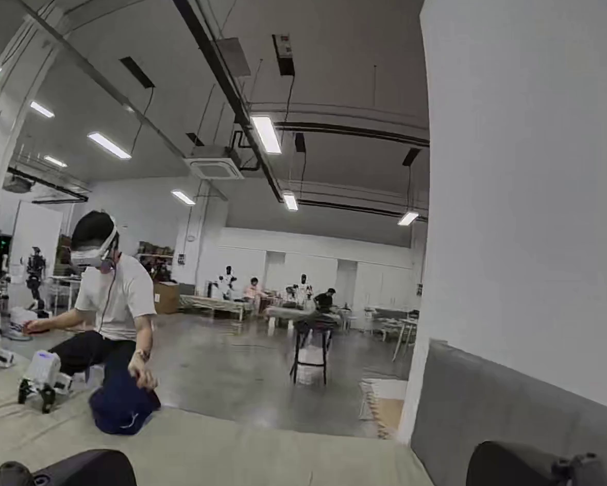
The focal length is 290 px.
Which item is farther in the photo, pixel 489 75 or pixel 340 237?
pixel 340 237

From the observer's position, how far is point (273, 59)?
17.051ft

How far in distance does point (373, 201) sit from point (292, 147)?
344.7 cm

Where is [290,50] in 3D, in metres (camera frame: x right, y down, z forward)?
(-0.235, -3.731, 4.938)

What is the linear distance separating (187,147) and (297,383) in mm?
8682

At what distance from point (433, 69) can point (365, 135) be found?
3.427 metres

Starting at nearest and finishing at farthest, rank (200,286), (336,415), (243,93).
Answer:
(336,415) < (243,93) < (200,286)

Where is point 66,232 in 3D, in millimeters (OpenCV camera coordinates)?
(-9672, -982, 9561)

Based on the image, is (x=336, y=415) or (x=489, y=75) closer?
(x=489, y=75)

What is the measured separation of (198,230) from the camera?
9.370m

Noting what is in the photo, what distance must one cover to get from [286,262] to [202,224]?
3.096m

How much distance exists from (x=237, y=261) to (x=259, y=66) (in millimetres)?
5688

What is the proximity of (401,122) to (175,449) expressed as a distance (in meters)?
7.350

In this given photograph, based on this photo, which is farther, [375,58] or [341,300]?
[341,300]

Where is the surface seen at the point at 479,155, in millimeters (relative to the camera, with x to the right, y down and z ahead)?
(621, -342, 914)

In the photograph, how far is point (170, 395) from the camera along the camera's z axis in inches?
79.71

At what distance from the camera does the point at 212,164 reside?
5691mm

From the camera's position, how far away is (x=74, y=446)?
472 mm

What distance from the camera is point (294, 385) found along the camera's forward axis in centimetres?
282.0

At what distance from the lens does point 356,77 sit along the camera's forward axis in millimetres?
5455

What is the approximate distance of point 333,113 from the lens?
655.9 centimetres

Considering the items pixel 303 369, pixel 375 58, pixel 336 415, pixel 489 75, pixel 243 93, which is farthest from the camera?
pixel 243 93

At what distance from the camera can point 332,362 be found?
4.221m
